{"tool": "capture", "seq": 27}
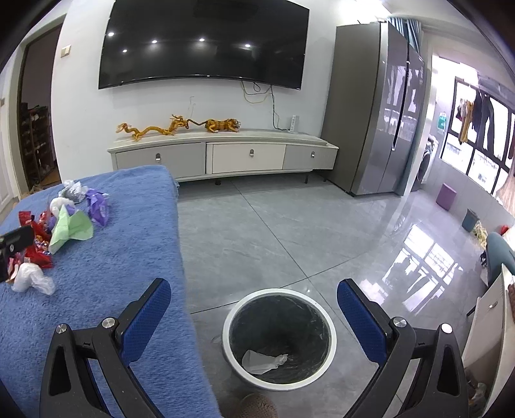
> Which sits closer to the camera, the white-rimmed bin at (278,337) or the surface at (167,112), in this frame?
white-rimmed bin at (278,337)
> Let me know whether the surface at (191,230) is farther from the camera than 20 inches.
Yes
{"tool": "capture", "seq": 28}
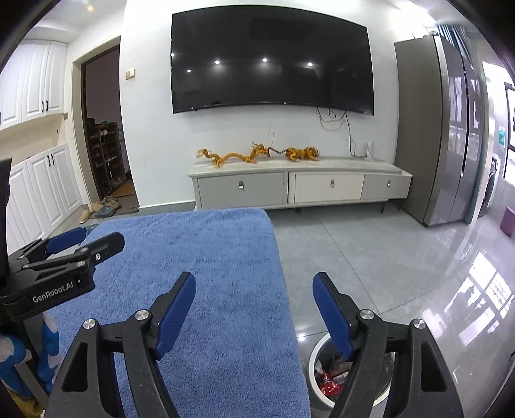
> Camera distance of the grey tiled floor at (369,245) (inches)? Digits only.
44.7
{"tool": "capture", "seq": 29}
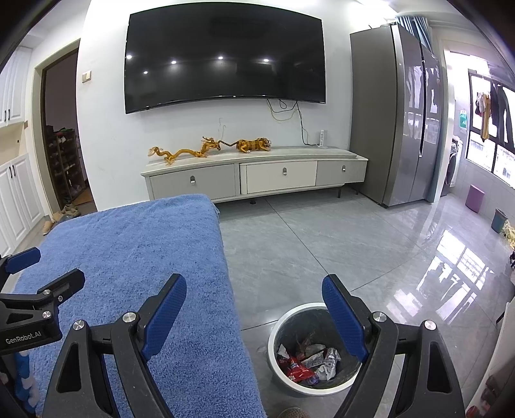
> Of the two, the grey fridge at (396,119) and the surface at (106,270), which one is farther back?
grey fridge at (396,119)
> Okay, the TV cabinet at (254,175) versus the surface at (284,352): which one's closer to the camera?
surface at (284,352)
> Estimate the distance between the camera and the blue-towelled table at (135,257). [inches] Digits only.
12.7
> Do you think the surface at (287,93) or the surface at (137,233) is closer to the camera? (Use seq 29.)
surface at (137,233)
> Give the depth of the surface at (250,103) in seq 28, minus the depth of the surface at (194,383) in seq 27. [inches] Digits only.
41.5
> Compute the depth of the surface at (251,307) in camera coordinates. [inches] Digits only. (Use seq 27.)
18.5
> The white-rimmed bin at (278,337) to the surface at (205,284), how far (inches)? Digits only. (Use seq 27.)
14.3
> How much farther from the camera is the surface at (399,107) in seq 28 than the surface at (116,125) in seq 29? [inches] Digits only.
6.8
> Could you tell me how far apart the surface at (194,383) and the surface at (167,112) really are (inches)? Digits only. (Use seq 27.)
59.0
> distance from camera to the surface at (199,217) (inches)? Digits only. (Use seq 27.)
43.9
